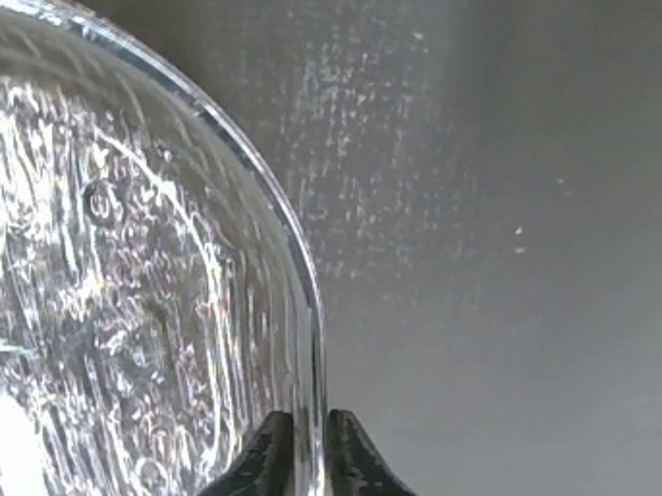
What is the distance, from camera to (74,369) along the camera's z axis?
161 millimetres

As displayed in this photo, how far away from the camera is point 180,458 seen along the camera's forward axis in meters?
0.17

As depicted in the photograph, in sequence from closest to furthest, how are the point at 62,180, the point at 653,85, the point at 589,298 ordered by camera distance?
the point at 62,180, the point at 653,85, the point at 589,298

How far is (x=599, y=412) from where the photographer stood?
21.4 centimetres

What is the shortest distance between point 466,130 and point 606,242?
50mm

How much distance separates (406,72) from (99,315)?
0.270 ft

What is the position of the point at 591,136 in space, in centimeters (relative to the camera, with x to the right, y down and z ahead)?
(6.0, -2.6, 17.7)

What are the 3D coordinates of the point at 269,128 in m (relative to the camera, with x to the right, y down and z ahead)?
(-0.013, -0.025, 0.163)

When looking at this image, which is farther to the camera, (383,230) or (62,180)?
(383,230)

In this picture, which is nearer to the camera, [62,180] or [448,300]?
[62,180]

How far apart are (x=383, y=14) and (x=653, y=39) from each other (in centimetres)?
6.2

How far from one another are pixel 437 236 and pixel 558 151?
0.03m

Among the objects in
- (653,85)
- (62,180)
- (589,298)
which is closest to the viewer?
(62,180)

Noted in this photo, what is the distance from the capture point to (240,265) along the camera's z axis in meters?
0.16

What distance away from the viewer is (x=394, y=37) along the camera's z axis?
0.526 ft

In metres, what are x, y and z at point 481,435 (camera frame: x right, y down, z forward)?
(0.042, 0.053, 0.209)

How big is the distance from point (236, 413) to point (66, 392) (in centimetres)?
3.7

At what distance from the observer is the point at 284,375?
17.1 centimetres

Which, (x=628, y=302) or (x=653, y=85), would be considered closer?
(x=653, y=85)

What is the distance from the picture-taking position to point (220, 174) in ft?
0.51

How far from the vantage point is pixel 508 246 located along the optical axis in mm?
186

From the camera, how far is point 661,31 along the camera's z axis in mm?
170

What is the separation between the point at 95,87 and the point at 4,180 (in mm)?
26
